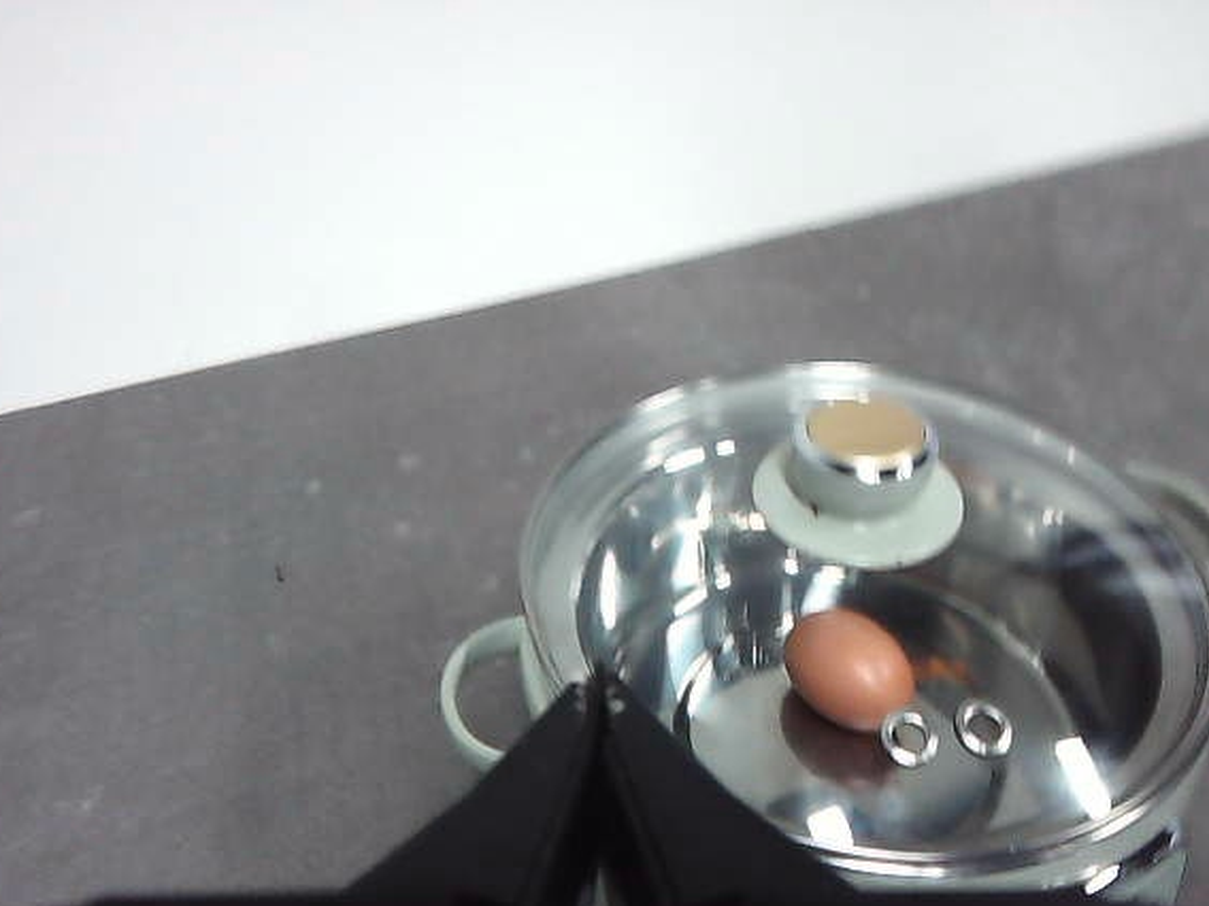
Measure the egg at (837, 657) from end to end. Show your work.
True size ≈ 5.1 cm
Endpoints: (800, 620), (892, 712)
Size in the image = √((892 - 800)² + (712 - 620)²) = 130 px
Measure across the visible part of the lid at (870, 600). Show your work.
True size ≈ 23.1 cm
Endpoints: (606, 430), (1164, 790)
Size in the image = √((1164 - 606)² + (790 - 430)²) = 664 px
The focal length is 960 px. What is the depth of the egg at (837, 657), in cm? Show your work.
Distance from the camera = focal length · true size / size in the image = 960 · 5.1 / 130 = 37.7 cm
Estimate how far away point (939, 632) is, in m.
0.41
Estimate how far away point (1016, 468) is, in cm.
39.0
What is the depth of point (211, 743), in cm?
48.3
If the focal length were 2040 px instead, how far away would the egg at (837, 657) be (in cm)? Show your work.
Distance from the camera = focal length · true size / size in the image = 2040 · 5.1 / 130 = 80.0 cm
